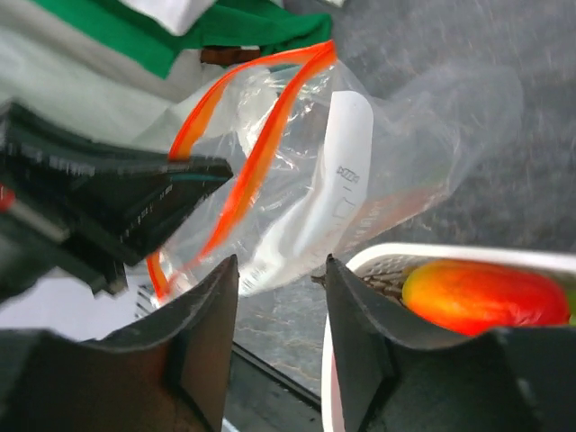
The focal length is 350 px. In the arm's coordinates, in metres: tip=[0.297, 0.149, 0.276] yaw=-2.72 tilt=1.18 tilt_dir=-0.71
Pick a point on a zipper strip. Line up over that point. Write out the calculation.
Zipper strip: pixel (263, 145)
Spot straight below the gripper: (445, 262)
Error right in the picture ~ -0.006 m
Error up in the picture ~ 0.053 m
Picture right, in the arm's axes = (cos(yaw), sin(yaw)) = (cos(-2.72), sin(-2.72)) = (-0.912, -0.409)
Picture up, in the arm's axes = (-sin(yaw), cos(yaw)) = (0.409, -0.912)
Move = error right * picture right + error up * picture up = -0.006 * (-0.912, -0.409) + 0.053 * (0.409, -0.912) = (0.027, -0.046) m
New position = tip + move = (0.297, 0.149) + (0.027, -0.046) = (0.324, 0.103) m
Length of the move = sqrt(0.027**2 + (-0.046)**2) = 0.053 m
Lined up to begin with (within 0.02 m)? 0.053 >= 0.02, so no
